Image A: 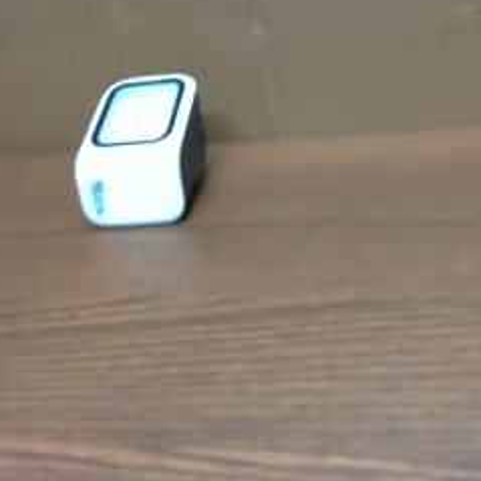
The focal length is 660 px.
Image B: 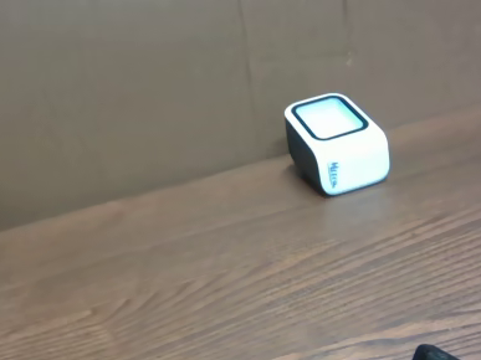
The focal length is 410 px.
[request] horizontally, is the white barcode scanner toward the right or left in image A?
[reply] Left.
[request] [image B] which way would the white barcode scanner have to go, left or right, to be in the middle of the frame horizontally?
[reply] Left.
